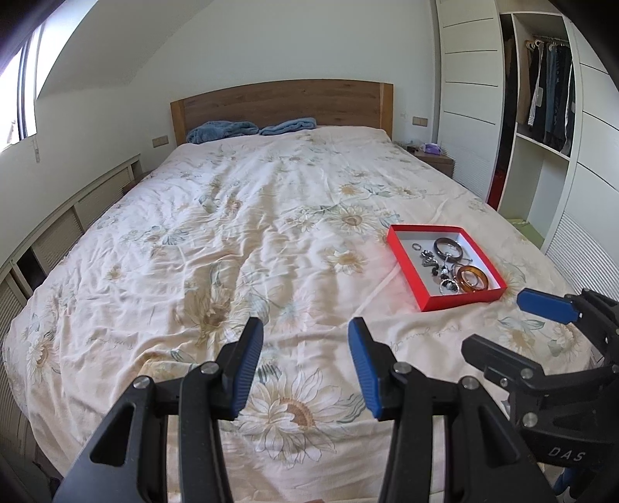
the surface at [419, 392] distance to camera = 6.4 cm
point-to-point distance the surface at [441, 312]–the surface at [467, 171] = 179.5 cm
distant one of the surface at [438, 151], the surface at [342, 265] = the surface at [438, 151]
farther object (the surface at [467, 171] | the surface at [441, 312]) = the surface at [467, 171]
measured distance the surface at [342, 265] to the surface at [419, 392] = 39.1 cm
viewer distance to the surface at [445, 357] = 26.8 cm
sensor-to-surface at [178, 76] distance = 131.5 cm
